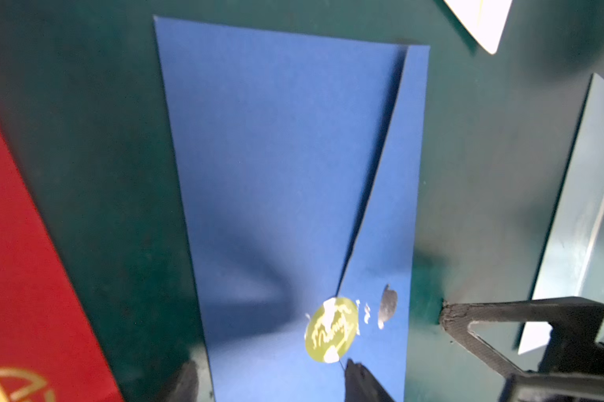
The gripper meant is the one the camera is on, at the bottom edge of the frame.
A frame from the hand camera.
How much more must the gripper move forward for its fingers to be level with the gold sticker @ (x=334, y=324) in inches?
1
Fingertips: closer than 2.4 inches to the blue envelope @ (x=297, y=112)?
No.
Which way, and how far, should the hand shift sideways to be centered on the gold sticker @ (x=334, y=324) in inches?
right: 1
